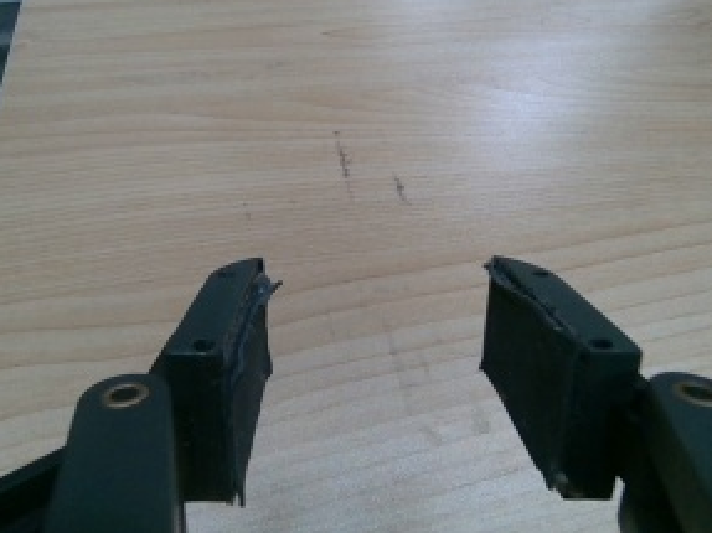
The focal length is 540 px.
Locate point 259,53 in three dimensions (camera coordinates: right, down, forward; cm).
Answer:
(-5.0, -11.0, 27.5)

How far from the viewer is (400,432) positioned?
165 mm

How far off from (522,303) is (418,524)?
88mm

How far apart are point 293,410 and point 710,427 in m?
0.121

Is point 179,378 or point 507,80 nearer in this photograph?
point 179,378

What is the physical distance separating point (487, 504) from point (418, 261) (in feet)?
0.283

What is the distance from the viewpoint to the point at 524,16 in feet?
1.034

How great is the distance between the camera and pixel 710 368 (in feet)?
0.614

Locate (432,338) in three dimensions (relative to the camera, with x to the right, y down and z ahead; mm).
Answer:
(26, 25, 185)

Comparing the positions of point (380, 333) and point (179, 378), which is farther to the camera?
point (380, 333)

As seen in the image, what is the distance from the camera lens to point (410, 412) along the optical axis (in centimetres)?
16.9

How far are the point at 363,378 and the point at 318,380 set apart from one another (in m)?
0.014

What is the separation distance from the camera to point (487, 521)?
152 millimetres

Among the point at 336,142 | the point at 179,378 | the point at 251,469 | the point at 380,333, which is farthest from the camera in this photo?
the point at 336,142

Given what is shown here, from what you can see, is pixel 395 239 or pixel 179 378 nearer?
pixel 179 378

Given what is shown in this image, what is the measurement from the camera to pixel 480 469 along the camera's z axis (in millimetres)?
160

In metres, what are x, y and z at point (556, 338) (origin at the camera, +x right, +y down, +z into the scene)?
(0.029, 0.011, 0.081)

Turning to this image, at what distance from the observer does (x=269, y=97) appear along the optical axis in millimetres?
254

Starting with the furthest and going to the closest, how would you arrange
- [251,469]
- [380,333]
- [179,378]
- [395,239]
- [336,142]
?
[336,142] > [395,239] > [380,333] > [251,469] > [179,378]

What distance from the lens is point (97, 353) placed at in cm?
17.1

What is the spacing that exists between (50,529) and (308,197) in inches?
7.04

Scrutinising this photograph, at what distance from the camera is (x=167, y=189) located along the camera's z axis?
0.707 ft

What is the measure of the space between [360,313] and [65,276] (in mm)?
107
